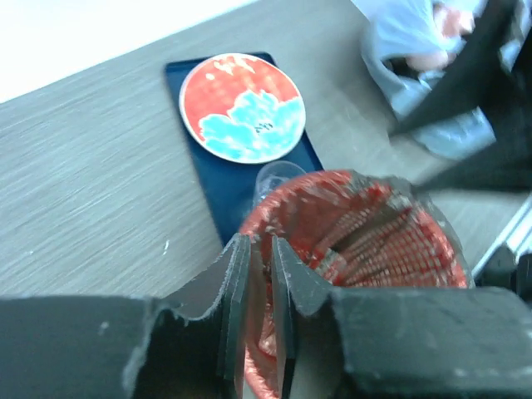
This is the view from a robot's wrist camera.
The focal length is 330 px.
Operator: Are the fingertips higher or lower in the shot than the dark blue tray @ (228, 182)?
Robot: Lower
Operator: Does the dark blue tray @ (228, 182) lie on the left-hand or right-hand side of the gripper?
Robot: Left
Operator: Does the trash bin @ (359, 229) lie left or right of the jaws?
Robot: Right
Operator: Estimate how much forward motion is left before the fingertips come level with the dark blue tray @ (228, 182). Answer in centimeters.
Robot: 29 centimeters
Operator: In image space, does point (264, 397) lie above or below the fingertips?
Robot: Below
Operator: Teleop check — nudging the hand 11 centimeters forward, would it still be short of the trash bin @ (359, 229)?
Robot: Yes
